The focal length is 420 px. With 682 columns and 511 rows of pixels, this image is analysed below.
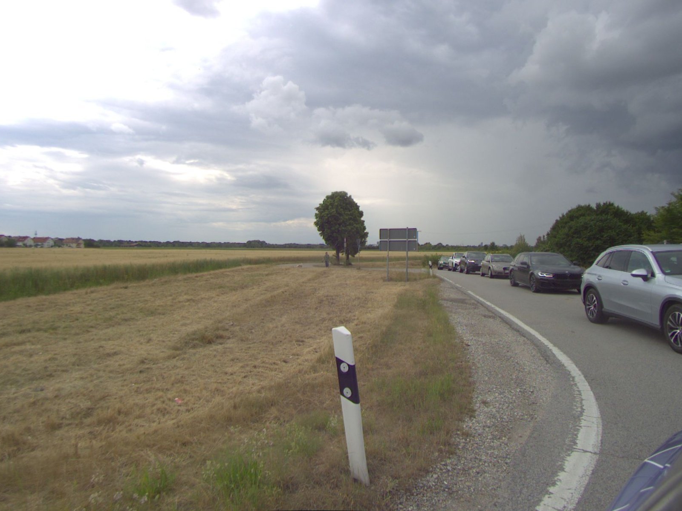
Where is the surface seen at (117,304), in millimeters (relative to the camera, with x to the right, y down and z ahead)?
(-6404, 1349, 11773)

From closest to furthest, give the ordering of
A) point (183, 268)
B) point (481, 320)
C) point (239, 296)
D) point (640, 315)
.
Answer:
point (640, 315) < point (481, 320) < point (239, 296) < point (183, 268)

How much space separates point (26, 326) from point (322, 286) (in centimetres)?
1270

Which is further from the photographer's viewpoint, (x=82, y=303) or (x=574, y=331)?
(x=82, y=303)

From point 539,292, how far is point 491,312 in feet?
17.7

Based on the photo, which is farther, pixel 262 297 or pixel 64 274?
pixel 64 274

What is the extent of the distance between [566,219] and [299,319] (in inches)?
2260

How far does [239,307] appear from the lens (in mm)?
11985

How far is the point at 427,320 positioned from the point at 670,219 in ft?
98.9

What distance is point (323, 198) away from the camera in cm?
4843

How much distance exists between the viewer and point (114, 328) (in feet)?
27.4

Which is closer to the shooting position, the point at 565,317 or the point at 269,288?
the point at 565,317

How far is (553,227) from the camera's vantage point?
58.4 meters

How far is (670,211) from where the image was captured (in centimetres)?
3032

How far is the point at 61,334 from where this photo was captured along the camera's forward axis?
7.74 meters

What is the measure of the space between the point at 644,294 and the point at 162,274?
2291 centimetres

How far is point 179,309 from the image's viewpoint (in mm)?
11614

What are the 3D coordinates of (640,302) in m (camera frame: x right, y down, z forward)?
(5.20, 0.77, 7.68)

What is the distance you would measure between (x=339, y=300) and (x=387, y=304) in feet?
5.72

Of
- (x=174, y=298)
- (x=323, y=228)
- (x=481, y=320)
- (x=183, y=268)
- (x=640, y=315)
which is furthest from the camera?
(x=323, y=228)

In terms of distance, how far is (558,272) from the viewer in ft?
50.4

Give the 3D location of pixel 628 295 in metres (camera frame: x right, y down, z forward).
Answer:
(5.25, 0.71, 8.07)

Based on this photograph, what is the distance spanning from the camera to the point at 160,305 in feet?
40.1
